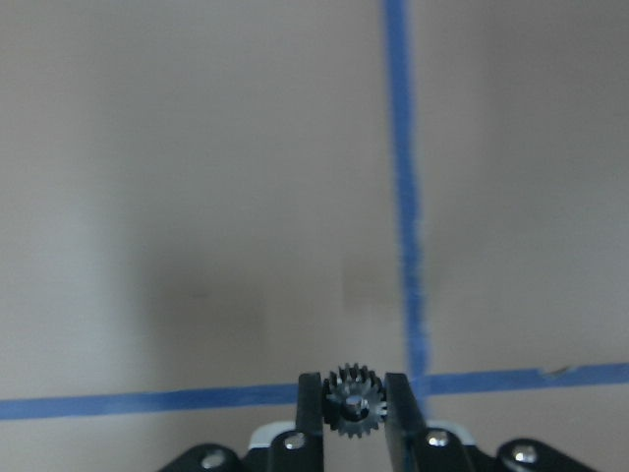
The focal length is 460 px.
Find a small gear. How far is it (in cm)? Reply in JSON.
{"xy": [355, 398], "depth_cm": 14.5}
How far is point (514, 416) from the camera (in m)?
0.215
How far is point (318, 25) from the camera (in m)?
0.180
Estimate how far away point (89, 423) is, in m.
0.221
